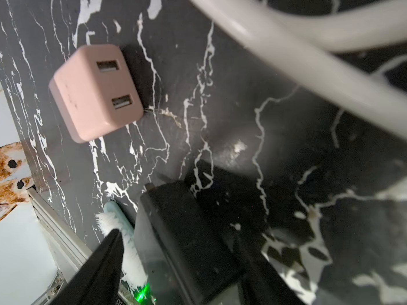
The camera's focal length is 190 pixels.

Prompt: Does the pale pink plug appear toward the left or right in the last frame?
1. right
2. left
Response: 2. left

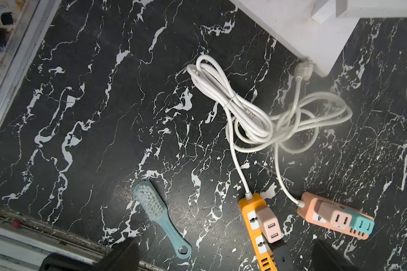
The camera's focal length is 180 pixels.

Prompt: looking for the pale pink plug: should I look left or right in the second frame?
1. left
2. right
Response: 2. right

